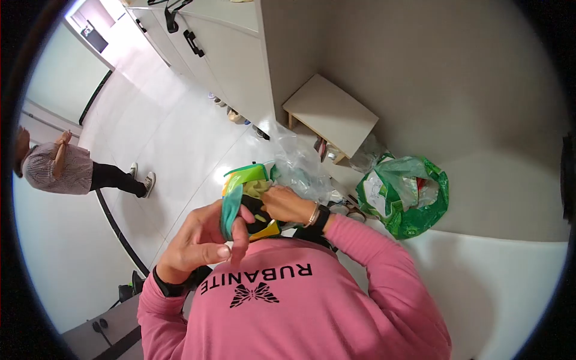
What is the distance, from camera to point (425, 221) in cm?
51.5

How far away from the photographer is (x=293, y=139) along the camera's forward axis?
84.9cm

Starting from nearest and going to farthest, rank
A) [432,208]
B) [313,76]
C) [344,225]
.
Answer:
[344,225]
[432,208]
[313,76]

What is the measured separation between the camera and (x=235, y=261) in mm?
199

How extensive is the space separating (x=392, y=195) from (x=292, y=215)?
1.133 feet

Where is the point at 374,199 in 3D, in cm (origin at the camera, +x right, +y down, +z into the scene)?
(35.4, 8.8, 76.6)

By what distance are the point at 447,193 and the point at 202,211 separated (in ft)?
2.168

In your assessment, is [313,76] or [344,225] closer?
[344,225]

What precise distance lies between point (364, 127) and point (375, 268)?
1.776ft

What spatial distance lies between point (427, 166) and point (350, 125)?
33.1cm

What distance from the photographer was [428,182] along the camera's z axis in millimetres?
675

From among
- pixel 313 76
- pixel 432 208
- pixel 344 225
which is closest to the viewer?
pixel 344 225

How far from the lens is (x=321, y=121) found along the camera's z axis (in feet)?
2.265

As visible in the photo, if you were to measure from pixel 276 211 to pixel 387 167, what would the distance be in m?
0.404

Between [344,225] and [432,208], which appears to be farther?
[432,208]

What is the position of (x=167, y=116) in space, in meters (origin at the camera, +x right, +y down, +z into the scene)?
(-1.243, -0.620, 1.403)

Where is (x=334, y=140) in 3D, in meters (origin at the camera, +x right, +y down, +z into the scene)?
(0.149, -0.150, 0.680)

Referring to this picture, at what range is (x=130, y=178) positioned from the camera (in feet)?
4.012

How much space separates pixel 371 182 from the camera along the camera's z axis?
30.63 inches

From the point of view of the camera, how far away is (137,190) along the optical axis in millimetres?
1203

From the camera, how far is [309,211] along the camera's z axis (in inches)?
13.95

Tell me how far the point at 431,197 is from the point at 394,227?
9.49 inches
